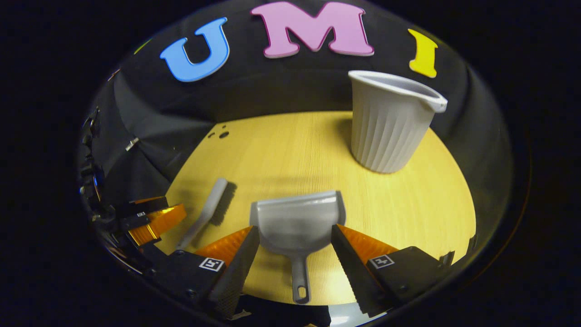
lens-to-pixel <243, 256> distance (centimeters) = 8.7
pixel <334, 74> depth from viewpoint (centimeters) = 25.5
range offset pixel <385, 180> behind pixel <248, 257> (centimeters) = 13.8
camera-to-pixel <248, 71> distance (centimeters) = 25.2
pixel <243, 256> → pixel <334, 74> length (centimeters) = 38.1
camera range to pixel <309, 66> (centimeters) = 24.2
pixel <209, 85> z-depth (centimeters) = 27.1
